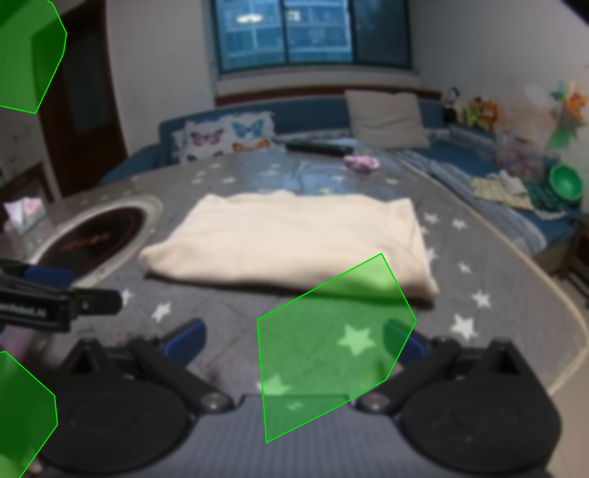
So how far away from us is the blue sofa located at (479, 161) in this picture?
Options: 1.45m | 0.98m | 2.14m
1.45m
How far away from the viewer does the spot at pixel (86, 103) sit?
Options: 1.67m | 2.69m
1.67m
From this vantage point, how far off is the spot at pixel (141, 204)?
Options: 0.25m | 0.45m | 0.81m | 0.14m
0.45m
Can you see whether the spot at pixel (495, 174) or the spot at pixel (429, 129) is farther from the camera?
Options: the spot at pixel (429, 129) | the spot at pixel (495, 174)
the spot at pixel (429, 129)
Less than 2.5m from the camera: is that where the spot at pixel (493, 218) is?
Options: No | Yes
Yes
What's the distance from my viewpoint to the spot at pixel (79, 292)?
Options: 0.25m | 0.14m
0.14m
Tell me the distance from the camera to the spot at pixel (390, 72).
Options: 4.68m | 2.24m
2.24m
